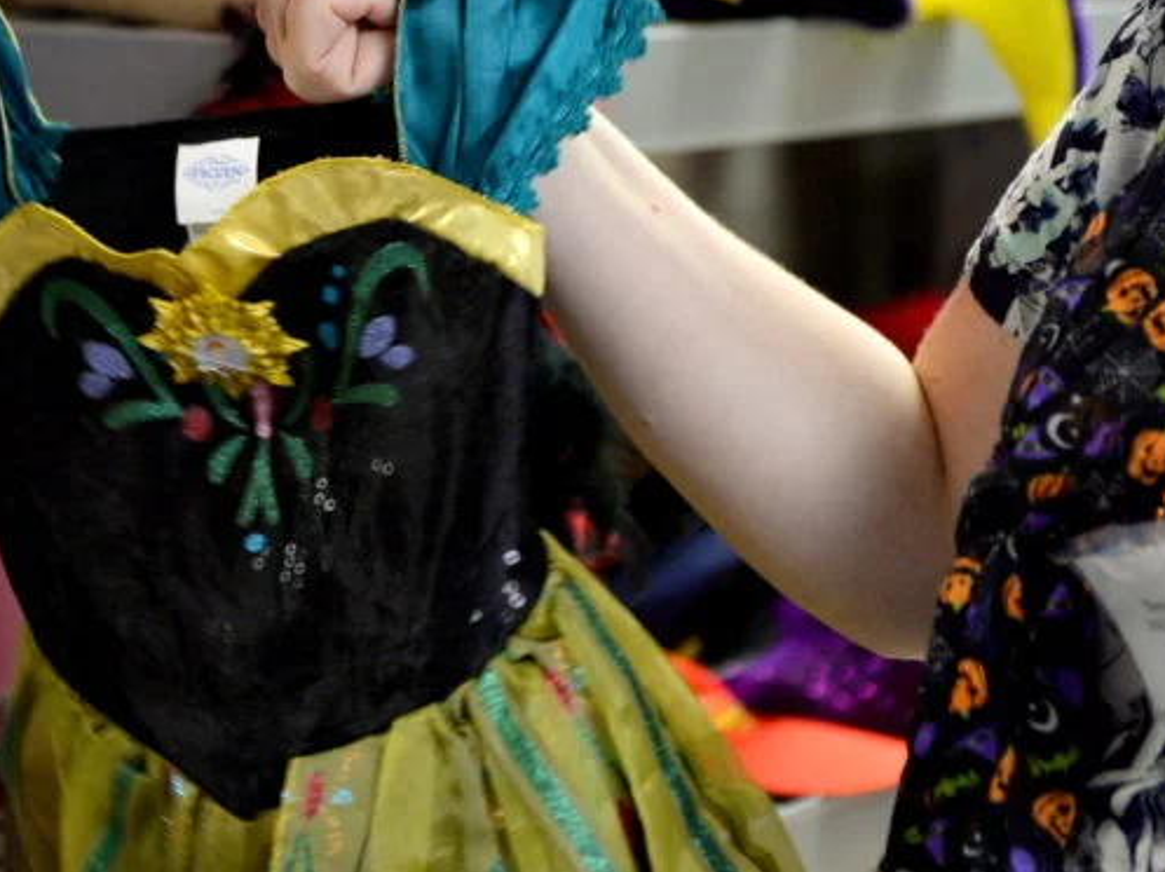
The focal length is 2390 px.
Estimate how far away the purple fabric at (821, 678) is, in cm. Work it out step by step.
Edge pixels: (741, 655), (909, 732)
Real span ≈ 10.5 cm
Span in the image = √((909 − 741)² + (732 − 655)²) = 185 px
Depth = focal length × real span ÷ span in the image = 2390 × 10.5 ÷ 185 = 135.6 cm
